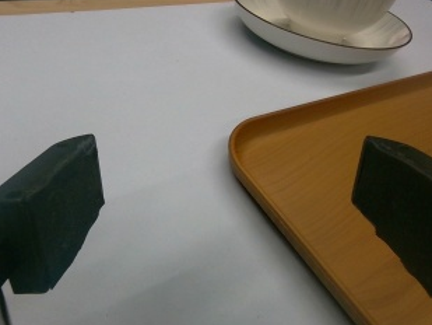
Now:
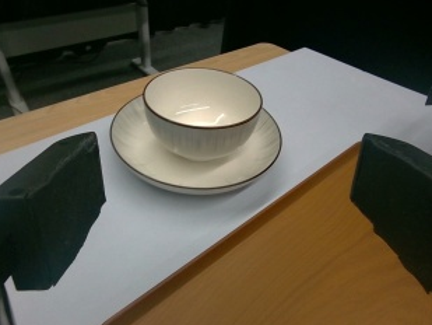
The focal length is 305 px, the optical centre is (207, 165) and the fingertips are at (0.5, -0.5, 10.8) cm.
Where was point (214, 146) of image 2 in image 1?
[353, 8]
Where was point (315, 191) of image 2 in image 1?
out of view
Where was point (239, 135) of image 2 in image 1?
[382, 2]
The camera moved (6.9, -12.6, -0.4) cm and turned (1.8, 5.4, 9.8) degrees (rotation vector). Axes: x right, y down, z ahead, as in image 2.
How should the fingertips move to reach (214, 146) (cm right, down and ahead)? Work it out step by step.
Same point in image 1: (353, 8)
Lens distortion: small
With the camera's turn undone = (353, 8) rotated by (-1.8, -5.4, -9.8) degrees = (291, 6)
Disparity in y = 6 - 146 = -140 px
Pixels from centre = 6 - 165 = -159 px
Depth = (focal length * move down - pixels from centre * move ahead) / disparity = (305 * (-12.6) - (-159) * (-0.4)) / (-140) = (-3843 - 63.6) / (-140) = -3906.6 / (-140) = 27.9 cm
Right of the camera = (x - centre x) * depth / focal length = (214 - 207) * 27.9 / 305 = 0.6 cm
Down from the camera = (y - centre y) * depth / focal length = (146 - 165) * 27.9 / 305 = -1.7 cm
From the fingertips = (right, down, depth) - fingertips = (0.6, -1.7, 27.9) - (0.5, -0.5, 10.8) = (0.1, -1.2, 17.1) cm
Between the fingers? no
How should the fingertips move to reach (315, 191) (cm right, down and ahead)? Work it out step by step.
Same point in image 1: out of view, so can't triangulate
Depth ≈ 30.8 cm
Right of the camera = (x - centre x) * depth / focal length = (315 - 207) * 30.8 / 305 = 10.9 cm
Down from the camera = (y - centre y) * depth / focal length = (191 - 165) * 30.8 / 305 = 2.6 cm
From the fingertips = (right, down, depth) - fingertips = (10.9, 2.6, 30.8) - (0.5, -0.5, 10.8) = (10.4, 3.1, 20.0) cm
Between the fingers? no
